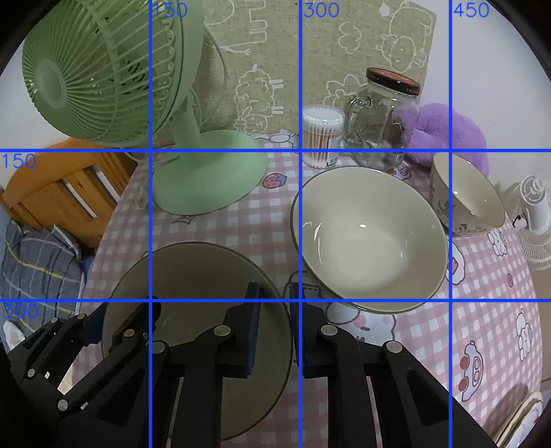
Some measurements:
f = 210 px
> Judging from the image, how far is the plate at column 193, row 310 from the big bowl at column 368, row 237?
16.8 cm
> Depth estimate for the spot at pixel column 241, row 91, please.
26.9 cm
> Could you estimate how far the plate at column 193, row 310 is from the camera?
14.3 cm
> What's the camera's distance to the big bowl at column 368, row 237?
19.2 cm
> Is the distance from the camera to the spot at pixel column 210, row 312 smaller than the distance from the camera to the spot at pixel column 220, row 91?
yep
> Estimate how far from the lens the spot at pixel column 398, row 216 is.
16.6 cm
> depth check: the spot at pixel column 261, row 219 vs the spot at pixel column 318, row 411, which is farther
the spot at pixel column 261, row 219
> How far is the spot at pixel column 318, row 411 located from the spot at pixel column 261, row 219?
19.7 cm
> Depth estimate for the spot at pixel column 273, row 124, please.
32.2 cm
